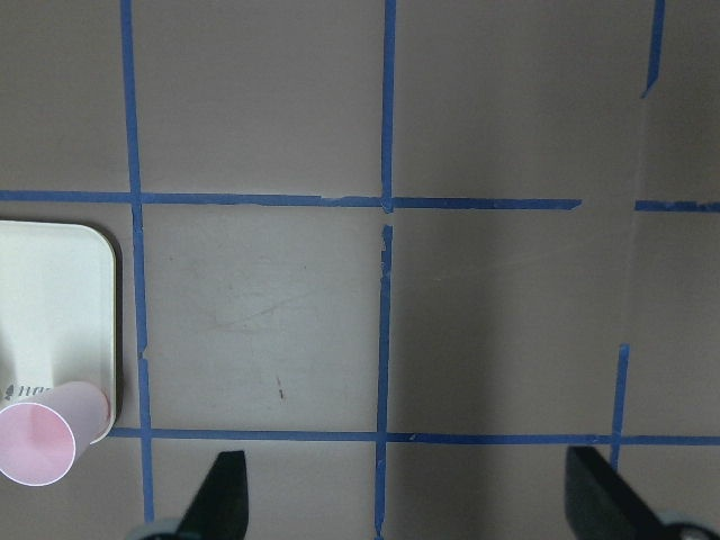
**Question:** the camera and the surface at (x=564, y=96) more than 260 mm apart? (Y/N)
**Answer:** Y.

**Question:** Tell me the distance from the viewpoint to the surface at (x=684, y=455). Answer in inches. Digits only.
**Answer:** 21.3

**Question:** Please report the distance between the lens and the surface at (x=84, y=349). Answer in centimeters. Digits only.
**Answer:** 52.1

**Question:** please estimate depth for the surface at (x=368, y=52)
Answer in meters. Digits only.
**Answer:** 0.480

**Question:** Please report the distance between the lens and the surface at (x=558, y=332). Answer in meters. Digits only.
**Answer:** 0.521

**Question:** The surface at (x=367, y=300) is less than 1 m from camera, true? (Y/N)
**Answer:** Y.

